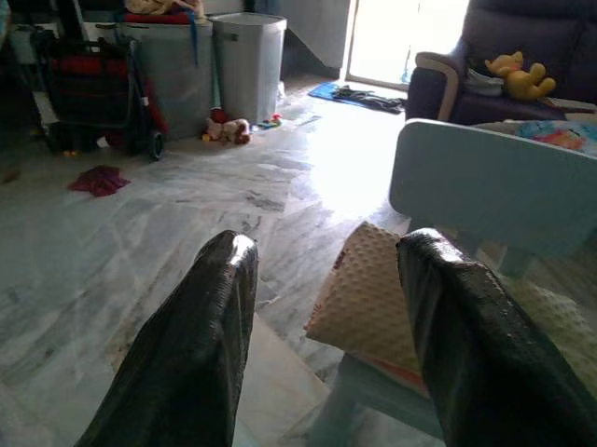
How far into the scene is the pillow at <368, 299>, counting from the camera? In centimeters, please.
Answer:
~64.2 centimeters
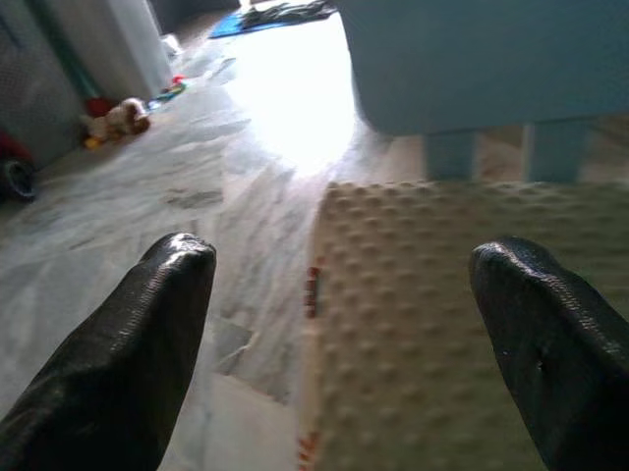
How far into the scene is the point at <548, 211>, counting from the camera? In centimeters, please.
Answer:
~31.3 centimeters
